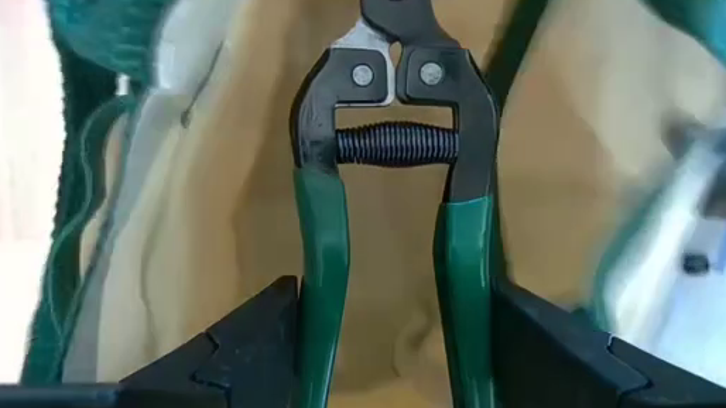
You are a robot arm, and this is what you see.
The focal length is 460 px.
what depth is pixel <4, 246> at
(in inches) 6.9 inches
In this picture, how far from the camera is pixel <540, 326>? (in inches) 3.1 inches
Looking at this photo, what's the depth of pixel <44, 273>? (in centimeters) 17.6 centimeters
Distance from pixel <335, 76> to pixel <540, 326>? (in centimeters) 6.2 centimeters
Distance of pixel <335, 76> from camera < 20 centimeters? yes
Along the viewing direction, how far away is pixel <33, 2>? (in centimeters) 17.1 centimeters
